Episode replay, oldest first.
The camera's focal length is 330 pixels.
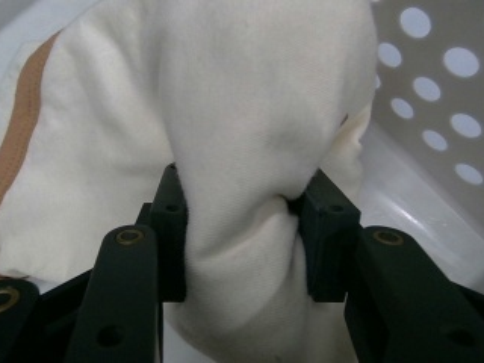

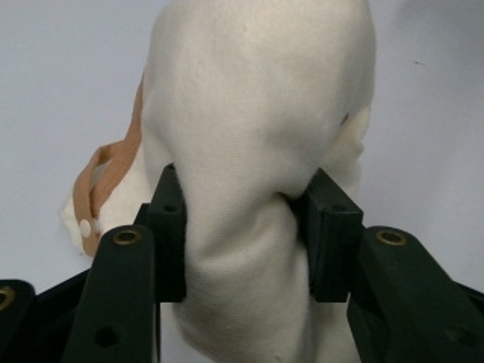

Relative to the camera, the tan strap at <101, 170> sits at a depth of 18.5 cm.
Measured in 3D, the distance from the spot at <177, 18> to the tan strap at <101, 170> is 13.0 cm.
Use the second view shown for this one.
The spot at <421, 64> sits 20.4 cm from the camera.
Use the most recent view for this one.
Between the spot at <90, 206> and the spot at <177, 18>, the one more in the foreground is the spot at <177, 18>.
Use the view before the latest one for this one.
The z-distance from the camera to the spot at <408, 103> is 11.0 cm.
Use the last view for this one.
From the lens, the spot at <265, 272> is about 7.9 cm away.
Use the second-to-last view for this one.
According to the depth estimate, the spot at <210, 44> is 7.2 cm from the camera.
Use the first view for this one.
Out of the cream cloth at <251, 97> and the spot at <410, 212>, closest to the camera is the cream cloth at <251, 97>.
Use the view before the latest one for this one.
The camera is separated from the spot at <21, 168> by 12.8 cm.
